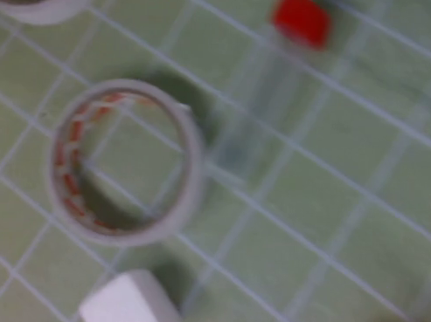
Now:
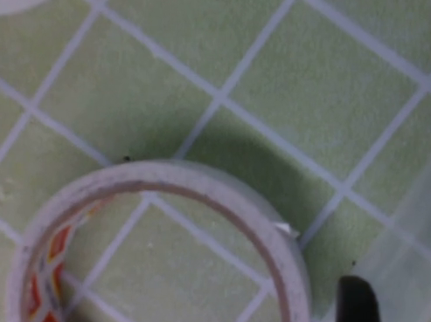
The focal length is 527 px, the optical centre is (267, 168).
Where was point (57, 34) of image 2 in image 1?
[79, 31]
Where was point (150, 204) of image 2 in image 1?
[124, 115]
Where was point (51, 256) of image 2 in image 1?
[70, 139]
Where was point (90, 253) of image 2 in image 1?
[92, 144]
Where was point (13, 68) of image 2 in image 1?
[56, 50]
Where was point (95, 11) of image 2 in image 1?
[99, 18]
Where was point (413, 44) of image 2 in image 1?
[254, 20]
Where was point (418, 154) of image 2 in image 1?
[260, 75]
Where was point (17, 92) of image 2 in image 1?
[58, 62]
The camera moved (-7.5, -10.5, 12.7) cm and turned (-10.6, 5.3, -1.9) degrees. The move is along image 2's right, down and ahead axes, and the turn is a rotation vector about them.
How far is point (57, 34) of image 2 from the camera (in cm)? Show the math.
Match in image 1: (79, 31)
Lens distortion: small
With the camera's turn undone = (79, 31) rotated by (10.6, -5.3, 1.9) degrees = (13, -96)
Shift in y = -96 - 34 = -130 px
Pixels from centre = -96 - 168 = -264 px
Depth = (focal length * move down - pixels from centre * move ahead) / shift = (527 * (-10.5) - (-264) * 12.7) / (-130) = (-5533.5 - (-3352.8)) / (-130) = -2180.7 / (-130) = 16.8 cm
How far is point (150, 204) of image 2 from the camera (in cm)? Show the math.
Match in image 1: (124, 115)
Lens distortion: small
With the camera's turn undone = (124, 115) rotated by (10.6, -5.3, 1.9) degrees = (67, 4)
Shift in y = 4 - 204 = -200 px
Pixels from centre = 4 - 168 = -164 px
Depth = (focal length * move down - pixels from centre * move ahead) / shift = (527 * (-10.5) - (-164) * 12.7) / (-200) = (-5533.5 - (-2082.8)) / (-200) = -3450.7 / (-200) = 17.3 cm
